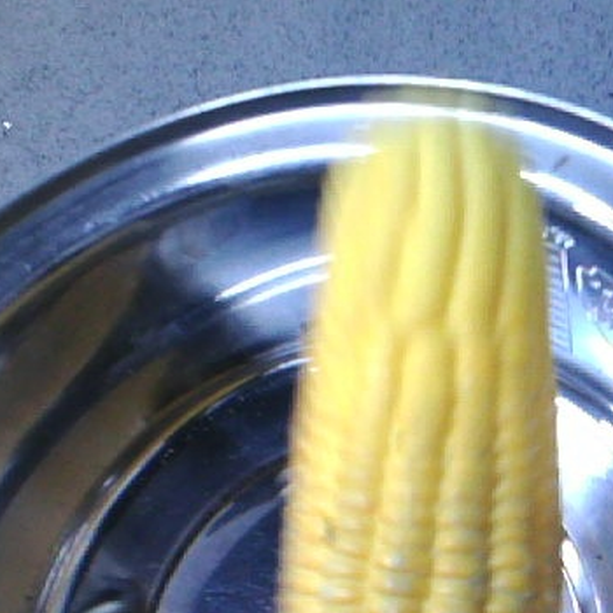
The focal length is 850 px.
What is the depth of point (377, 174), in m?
0.140
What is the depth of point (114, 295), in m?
0.231
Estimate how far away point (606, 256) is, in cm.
19.1
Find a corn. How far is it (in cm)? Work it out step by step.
Pixel: (421, 580)
Endpoints: (292, 477), (556, 479)
Apparent size = √((556 − 292)² + (479 − 477)²) = 264 px
Real size ≈ 4.2 cm
Depth = focal length × real size / apparent size = 850 × 4.2 / 264 = 13.5 cm
